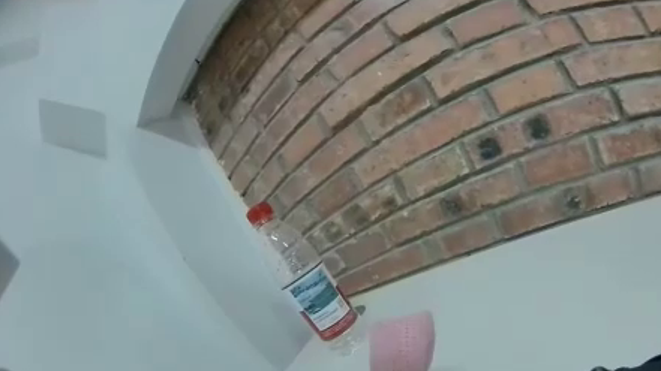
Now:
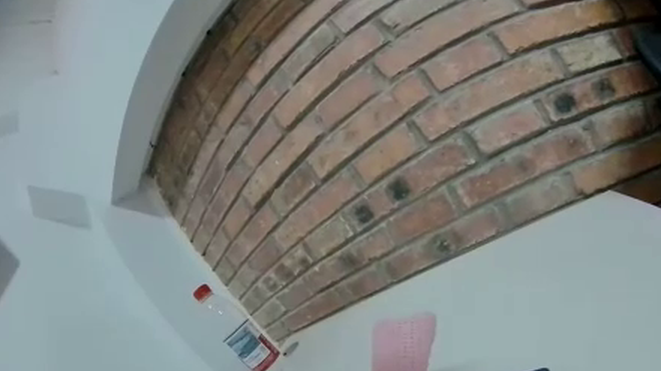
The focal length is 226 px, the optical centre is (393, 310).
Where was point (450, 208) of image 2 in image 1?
[588, 161]
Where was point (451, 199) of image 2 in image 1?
[591, 152]
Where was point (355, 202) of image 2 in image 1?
[481, 133]
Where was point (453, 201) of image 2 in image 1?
[592, 154]
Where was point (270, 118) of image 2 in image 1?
[379, 25]
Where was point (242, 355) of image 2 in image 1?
[310, 309]
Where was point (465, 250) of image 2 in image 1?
[595, 211]
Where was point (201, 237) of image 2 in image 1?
[244, 171]
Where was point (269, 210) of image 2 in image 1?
[353, 132]
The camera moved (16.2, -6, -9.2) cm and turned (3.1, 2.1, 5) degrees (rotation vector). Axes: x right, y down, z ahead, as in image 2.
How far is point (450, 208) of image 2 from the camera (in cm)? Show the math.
In image 1: (588, 161)
Lens distortion: too large to triangulate
Depth by eye ≈ 34.6 cm
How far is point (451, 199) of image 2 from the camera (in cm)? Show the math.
In image 1: (591, 152)
Lens distortion: too large to triangulate
Depth by eye ≈ 33.7 cm
